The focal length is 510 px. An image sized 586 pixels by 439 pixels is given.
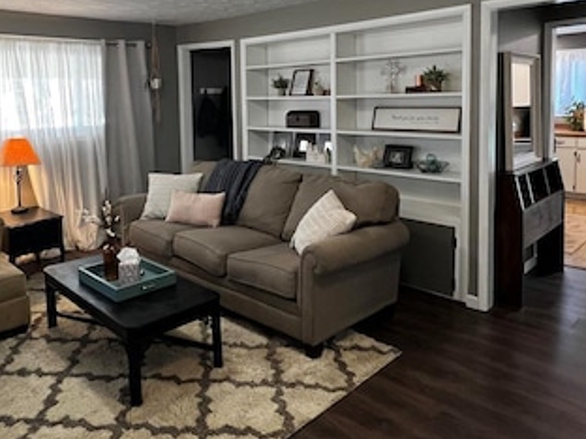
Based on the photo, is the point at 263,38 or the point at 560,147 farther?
the point at 560,147

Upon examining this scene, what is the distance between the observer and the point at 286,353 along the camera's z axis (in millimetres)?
3145

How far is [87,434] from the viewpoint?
95.9 inches

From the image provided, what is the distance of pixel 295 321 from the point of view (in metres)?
3.08

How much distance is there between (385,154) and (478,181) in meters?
0.91

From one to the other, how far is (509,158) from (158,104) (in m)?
3.76

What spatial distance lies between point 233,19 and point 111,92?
1528mm

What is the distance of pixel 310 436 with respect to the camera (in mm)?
2475

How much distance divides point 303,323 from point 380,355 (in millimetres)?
503

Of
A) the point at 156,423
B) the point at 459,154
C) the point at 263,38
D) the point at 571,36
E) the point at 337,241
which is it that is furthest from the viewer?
the point at 571,36

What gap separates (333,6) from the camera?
423cm

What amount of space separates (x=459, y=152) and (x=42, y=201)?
390cm

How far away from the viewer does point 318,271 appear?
2.92 metres

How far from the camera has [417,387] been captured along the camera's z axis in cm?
287

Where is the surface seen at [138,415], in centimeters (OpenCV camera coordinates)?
(-75, 91, 257)

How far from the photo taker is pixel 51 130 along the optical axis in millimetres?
4820

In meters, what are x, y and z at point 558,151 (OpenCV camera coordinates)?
(3.63, -0.99, 7.07)

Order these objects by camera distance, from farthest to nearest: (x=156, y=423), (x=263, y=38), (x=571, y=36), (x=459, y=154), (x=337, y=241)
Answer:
(x=571, y=36)
(x=263, y=38)
(x=459, y=154)
(x=337, y=241)
(x=156, y=423)

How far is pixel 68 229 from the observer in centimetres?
508

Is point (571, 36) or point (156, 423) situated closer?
point (156, 423)

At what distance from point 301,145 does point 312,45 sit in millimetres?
987

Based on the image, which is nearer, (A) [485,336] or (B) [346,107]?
(A) [485,336]

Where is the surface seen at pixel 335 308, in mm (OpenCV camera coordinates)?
(241, 499, 3136)
